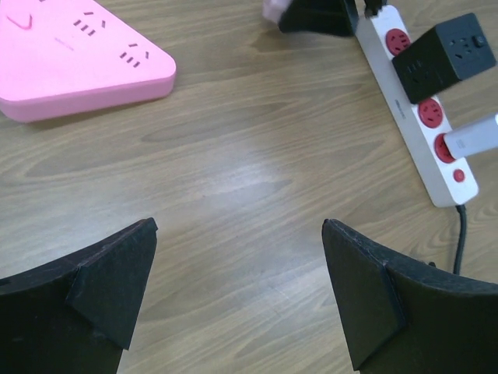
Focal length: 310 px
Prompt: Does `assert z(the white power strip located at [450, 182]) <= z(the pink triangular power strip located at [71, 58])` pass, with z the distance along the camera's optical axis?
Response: no

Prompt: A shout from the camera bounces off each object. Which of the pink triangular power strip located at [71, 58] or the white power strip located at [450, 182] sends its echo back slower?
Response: the white power strip

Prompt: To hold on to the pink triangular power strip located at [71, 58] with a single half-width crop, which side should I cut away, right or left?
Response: right

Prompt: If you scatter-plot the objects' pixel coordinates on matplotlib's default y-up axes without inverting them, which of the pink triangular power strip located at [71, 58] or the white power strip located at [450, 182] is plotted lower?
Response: the pink triangular power strip

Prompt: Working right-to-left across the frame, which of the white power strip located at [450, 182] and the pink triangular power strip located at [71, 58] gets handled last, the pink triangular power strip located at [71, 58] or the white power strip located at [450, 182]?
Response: the pink triangular power strip

